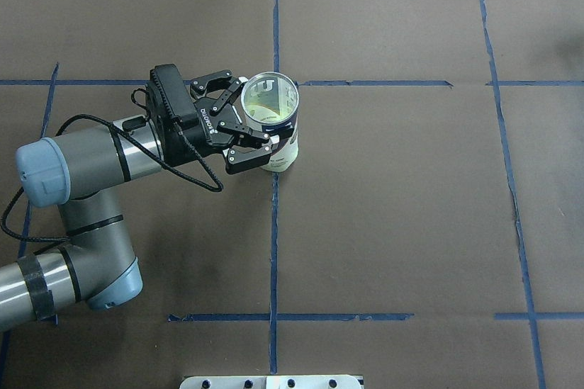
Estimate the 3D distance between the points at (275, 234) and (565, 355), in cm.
47.0
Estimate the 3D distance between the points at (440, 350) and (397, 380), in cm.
7.9
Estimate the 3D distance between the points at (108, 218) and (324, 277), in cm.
34.0
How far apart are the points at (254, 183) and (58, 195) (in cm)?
34.0
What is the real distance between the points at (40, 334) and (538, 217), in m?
0.80
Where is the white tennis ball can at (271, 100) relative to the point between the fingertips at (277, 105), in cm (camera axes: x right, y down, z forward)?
-1.1, -1.1, 5.4
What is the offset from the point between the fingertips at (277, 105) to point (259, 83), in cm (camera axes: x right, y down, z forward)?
-2.6, -3.1, 0.7
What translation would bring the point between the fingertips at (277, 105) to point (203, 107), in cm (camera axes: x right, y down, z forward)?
-9.6, 0.6, -3.8
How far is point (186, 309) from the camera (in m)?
0.76
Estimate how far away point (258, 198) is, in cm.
82.2
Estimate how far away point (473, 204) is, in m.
0.82
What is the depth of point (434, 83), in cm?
89.9
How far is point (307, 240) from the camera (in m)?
0.80
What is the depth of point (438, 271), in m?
0.79
